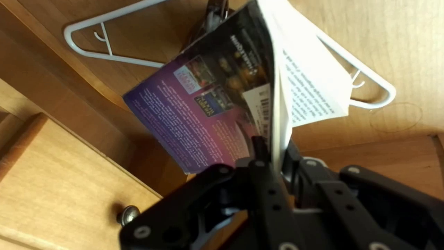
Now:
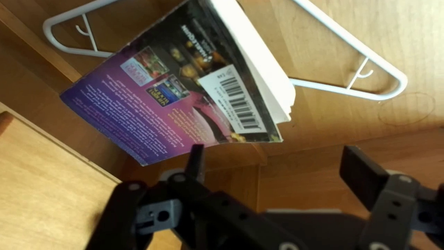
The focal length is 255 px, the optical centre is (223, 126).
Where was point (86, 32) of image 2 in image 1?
[103, 38]
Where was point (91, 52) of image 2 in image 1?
[106, 56]
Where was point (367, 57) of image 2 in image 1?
[359, 69]
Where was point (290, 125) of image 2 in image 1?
hidden
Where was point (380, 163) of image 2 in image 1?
[371, 166]
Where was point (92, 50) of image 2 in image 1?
[107, 54]
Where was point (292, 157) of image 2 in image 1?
hidden
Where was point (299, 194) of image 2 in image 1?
hidden
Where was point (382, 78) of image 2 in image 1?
[373, 89]
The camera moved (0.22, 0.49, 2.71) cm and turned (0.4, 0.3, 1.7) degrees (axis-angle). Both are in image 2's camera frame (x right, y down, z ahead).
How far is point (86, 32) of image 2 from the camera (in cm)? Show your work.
Match in image 1: (103, 38)
Lens distortion: small
Corrected for the turn = (103, 38) rotated by (-0.4, -0.3, -1.7) degrees = (99, 43)
Disparity in x = 99 - 86 = 13 px
Pixels from centre = 99 - 223 = -124 px
Depth = (focal length × move right - pixels from centre × move ahead) / disparity = (255 × 0.22 - (-124) × 2.71) / 13 = (56.1 - (-336.04)) / 13 = 392.14 / 13 = 30.2 cm
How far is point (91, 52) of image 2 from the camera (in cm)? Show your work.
Match in image 1: (106, 56)
Lens distortion: small
Corrected for the turn = (106, 56) rotated by (-0.4, -0.3, -1.7) degrees = (103, 61)
Disparity in x = 103 - 91 = 12 px
Pixels from centre = 103 - 223 = -120 px
Depth = (focal length × move right - pixels from centre × move ahead) / disparity = (255 × 0.22 - (-120) × 2.71) / 12 = (56.1 - (-325.2)) / 12 = 381.3 / 12 = 31.8 cm
